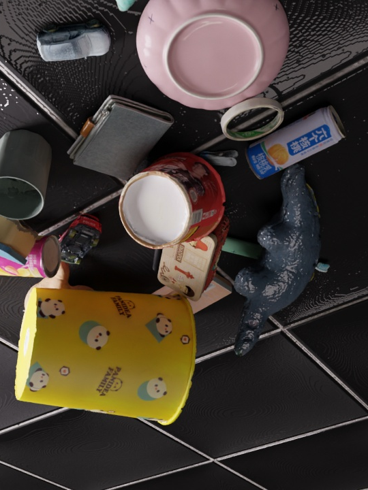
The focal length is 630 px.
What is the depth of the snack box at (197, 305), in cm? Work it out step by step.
Edge pixels: (153, 294), (225, 280)
Physical size ≈ 13.8 cm
Size in pixels = √((225 - 153)² + (294 - 280)²) = 73 px
Depth = focal length · physical size / size in pixels = 630 · 13.8 / 73 = 119.1 cm
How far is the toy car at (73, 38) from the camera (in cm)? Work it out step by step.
Edge pixels: (37, 49), (110, 36)
Physical size ≈ 9.2 cm
Size in pixels = √((110 - 37)² + (49 - 36)²) = 74 px
Depth = focal length · physical size / size in pixels = 630 · 9.2 / 74 = 78.3 cm
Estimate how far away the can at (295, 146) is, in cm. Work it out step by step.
Edge pixels: (248, 165), (340, 119)
Physical size ≈ 14.4 cm
Size in pixels = √((340 - 248)² + (165 - 119)²) = 103 px
Depth = focal length · physical size / size in pixels = 630 · 14.4 / 103 = 88.1 cm
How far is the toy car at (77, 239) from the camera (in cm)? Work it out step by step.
Edge pixels: (98, 219), (61, 259)
Physical size ≈ 9.2 cm
Size in pixels = √((98 - 61)² + (259 - 219)²) = 54 px
Depth = focal length · physical size / size in pixels = 630 · 9.2 / 54 = 107.3 cm
